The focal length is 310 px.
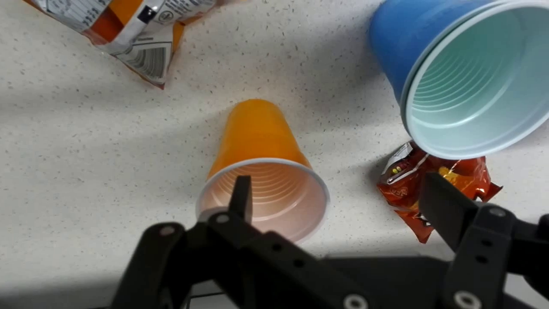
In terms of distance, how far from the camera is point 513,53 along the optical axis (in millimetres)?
186

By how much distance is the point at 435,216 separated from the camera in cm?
14.4

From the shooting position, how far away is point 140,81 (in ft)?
0.897

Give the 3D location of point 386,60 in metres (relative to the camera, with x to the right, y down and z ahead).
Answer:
(0.076, -0.065, 0.219)

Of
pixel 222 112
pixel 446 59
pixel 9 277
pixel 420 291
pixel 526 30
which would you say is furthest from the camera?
pixel 9 277

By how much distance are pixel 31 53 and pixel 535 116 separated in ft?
1.183

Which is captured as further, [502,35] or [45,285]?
[45,285]

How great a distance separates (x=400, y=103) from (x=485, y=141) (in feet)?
0.210

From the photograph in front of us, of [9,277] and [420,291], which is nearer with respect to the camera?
[420,291]

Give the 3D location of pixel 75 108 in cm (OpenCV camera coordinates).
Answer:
(-18.2, -4.2, 28.5)

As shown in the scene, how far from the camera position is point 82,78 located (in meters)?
0.269

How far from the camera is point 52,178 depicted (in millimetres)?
328

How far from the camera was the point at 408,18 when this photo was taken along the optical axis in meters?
0.205

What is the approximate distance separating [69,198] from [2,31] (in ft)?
0.575

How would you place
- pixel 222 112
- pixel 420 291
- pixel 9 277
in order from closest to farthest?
pixel 420 291 → pixel 222 112 → pixel 9 277

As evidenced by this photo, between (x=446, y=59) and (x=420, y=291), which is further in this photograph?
(x=446, y=59)

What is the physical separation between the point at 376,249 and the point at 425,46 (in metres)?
0.337

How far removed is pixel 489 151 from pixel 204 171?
0.253 m

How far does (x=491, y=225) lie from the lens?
0.352ft

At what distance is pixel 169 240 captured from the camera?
0.102 metres

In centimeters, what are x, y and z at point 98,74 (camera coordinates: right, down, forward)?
(-15.2, -6.9, 26.8)

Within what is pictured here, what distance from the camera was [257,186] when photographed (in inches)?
9.90

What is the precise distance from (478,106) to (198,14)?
195 millimetres
